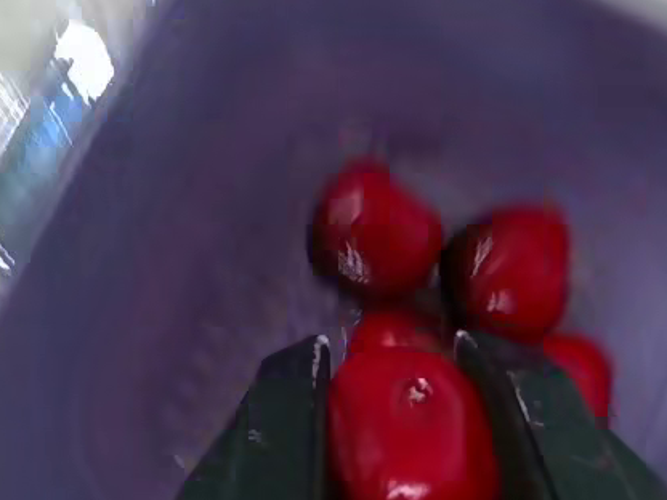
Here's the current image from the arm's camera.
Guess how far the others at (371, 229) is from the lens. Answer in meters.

0.139 m

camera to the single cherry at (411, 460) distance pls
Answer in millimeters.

71 mm

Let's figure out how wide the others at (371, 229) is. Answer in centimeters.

3.1 cm

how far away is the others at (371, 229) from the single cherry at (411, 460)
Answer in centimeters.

7.6 cm

